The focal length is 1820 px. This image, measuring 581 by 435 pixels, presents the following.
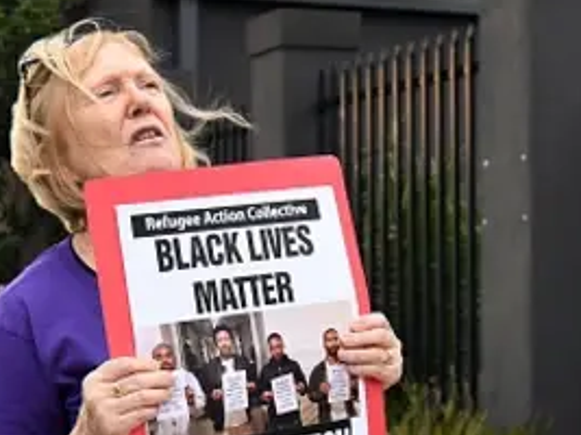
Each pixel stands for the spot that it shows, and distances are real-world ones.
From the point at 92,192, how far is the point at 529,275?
530 cm

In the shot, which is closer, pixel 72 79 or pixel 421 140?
pixel 72 79

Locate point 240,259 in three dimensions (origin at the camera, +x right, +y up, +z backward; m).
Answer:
(-0.08, -0.07, -2.82)

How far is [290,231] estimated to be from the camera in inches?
114

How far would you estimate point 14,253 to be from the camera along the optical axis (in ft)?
44.0

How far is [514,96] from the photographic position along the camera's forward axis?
7.89m

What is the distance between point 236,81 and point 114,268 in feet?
33.8

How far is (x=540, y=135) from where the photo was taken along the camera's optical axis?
7790 millimetres

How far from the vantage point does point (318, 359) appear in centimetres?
286

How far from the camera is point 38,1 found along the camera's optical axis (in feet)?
42.5

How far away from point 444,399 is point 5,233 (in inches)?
221

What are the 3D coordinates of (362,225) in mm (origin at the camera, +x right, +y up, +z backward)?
(372, -40, -9487)

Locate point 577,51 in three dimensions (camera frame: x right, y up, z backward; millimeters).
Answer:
(1225, 710, -7866)

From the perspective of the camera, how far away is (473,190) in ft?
27.6

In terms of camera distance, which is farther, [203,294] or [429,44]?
[429,44]

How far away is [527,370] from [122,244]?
17.5ft

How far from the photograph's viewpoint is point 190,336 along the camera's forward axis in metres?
2.71

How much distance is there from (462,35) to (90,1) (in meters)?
5.40

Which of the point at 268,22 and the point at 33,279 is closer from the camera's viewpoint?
the point at 33,279

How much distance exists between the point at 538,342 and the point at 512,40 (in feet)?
4.28

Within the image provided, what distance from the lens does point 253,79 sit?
10.2 meters
